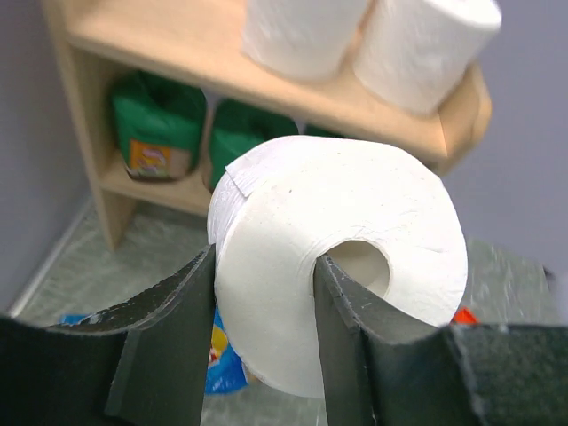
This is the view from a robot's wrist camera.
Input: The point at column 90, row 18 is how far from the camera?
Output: 30.4cm
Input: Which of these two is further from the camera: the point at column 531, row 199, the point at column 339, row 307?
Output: the point at column 531, row 199
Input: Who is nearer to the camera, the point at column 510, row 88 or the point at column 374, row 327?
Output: the point at column 374, row 327
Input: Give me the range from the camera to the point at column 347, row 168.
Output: 12.8cm
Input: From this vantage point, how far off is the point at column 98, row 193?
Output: 47.7cm
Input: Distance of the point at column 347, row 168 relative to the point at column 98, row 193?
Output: 44.7cm
